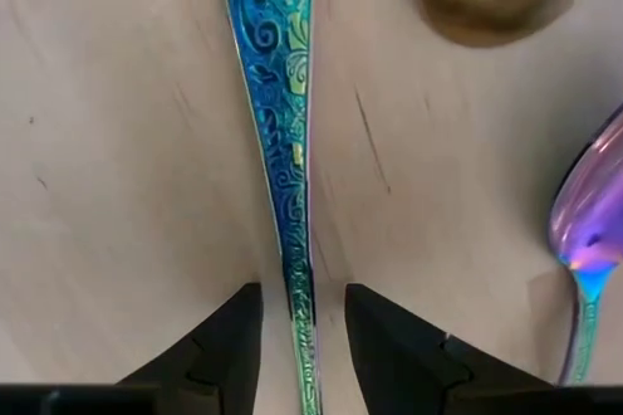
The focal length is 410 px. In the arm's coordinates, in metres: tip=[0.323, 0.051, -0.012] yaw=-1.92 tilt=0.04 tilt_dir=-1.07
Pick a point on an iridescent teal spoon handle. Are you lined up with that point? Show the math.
Iridescent teal spoon handle: at (279, 151)
Spot straight below the gripper: (311, 297)
Error right in the picture ≈ -0.009 m
Error up in the picture ≈ 0.039 m
Picture right, in the arm's axes = (cos(yaw), sin(yaw)) = (cos(-1.92), sin(-1.92)) = (-0.342, -0.940)
Picture up, in the arm's axes = (-sin(yaw), cos(yaw)) = (0.940, -0.342)
Move = error right · picture right + error up · picture up = -0.009 · (-0.342, -0.940) + 0.039 · (0.940, -0.342) = (0.040, -0.005) m
Target = tip + move = (0.323, 0.051) + (0.040, -0.005) = (0.363, 0.046) m
Length of the move = √(0.040² + (-0.005)²) = 0.040 m
Lined up (within 0.02 m)? 0.040 ≥ 0.02, so no
